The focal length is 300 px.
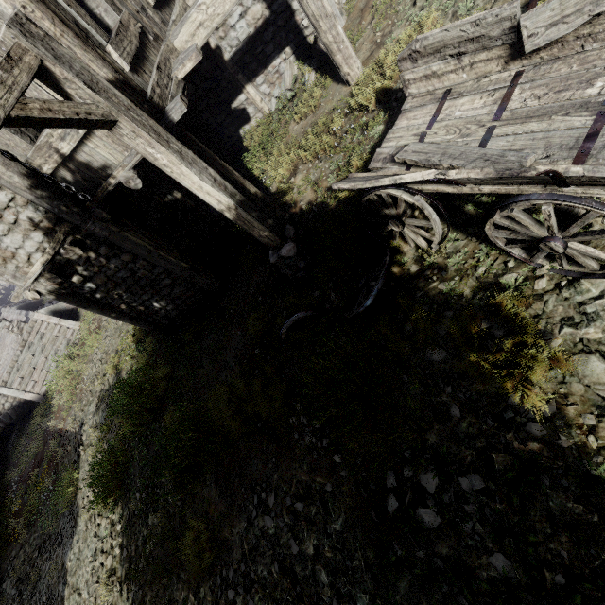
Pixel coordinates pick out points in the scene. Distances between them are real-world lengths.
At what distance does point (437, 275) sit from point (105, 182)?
5325mm

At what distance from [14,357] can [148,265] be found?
45.1ft

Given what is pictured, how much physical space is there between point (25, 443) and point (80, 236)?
14.2m

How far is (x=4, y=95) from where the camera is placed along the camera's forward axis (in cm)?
230

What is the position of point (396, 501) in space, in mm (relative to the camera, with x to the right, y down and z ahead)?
(1083, 2292, 3484)

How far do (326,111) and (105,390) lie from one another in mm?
11557

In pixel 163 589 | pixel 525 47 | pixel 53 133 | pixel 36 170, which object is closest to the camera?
pixel 36 170

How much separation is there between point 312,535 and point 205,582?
8.15 feet

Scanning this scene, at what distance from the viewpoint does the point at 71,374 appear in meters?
13.6

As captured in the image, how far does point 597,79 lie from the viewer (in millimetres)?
2711

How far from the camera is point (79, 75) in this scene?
9.29 feet

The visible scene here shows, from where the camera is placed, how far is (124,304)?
762 cm

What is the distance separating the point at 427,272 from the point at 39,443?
16.8 metres

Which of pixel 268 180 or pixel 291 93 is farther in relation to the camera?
pixel 291 93

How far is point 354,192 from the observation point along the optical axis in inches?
203

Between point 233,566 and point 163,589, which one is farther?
point 163,589

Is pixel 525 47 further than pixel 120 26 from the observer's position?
No

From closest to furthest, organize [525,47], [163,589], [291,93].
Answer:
[525,47] < [163,589] < [291,93]

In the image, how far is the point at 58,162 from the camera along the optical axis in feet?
15.1

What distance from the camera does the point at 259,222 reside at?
179 inches

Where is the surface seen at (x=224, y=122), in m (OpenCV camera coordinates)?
(-2.30, -5.30, 8.91)

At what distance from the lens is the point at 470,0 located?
491 centimetres

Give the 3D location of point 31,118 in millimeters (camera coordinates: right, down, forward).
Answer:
(-2200, -1493, 2457)
